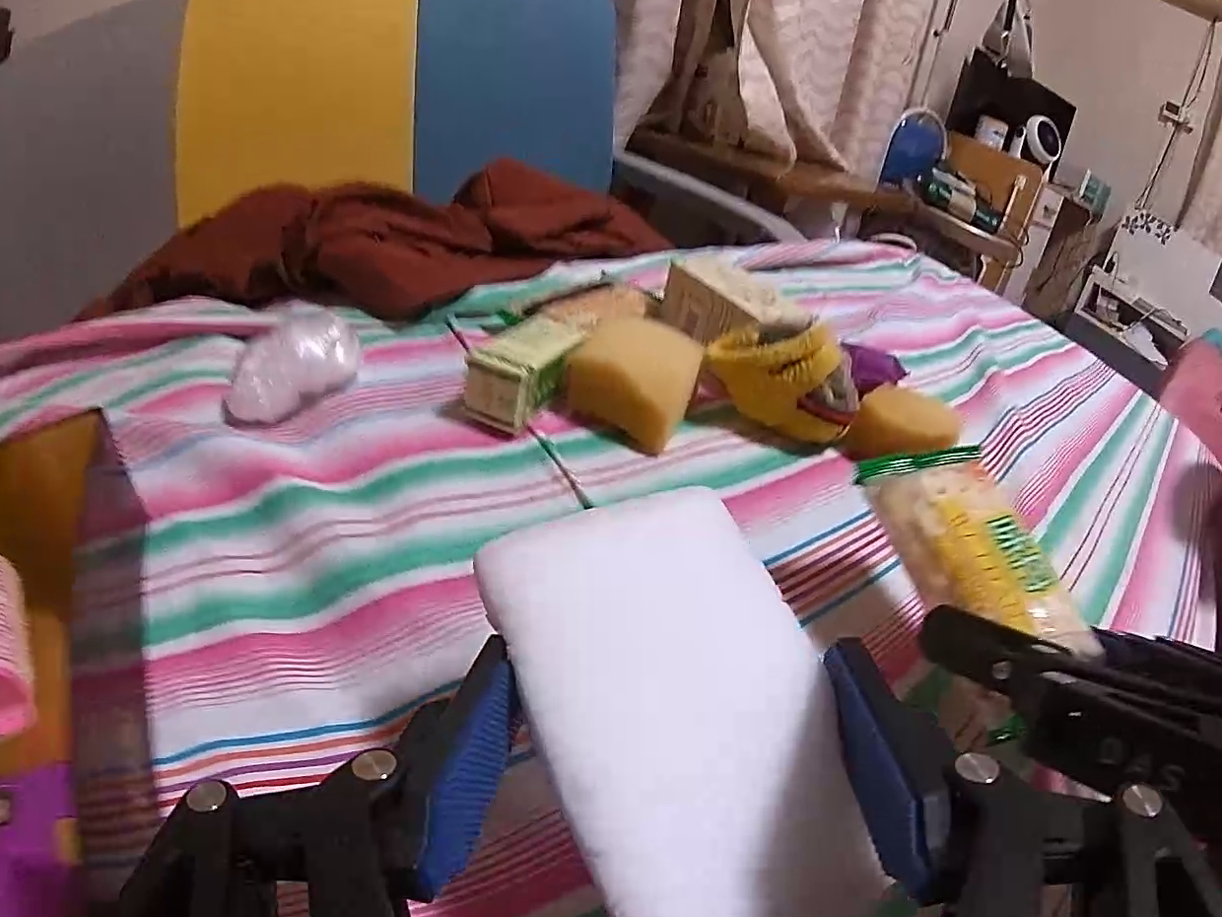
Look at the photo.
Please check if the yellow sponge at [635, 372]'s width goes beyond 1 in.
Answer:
yes
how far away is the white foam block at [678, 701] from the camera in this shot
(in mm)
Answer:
around 102 mm
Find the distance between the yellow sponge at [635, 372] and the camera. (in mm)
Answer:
around 277 mm
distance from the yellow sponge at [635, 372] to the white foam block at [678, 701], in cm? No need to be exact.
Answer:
around 20 cm
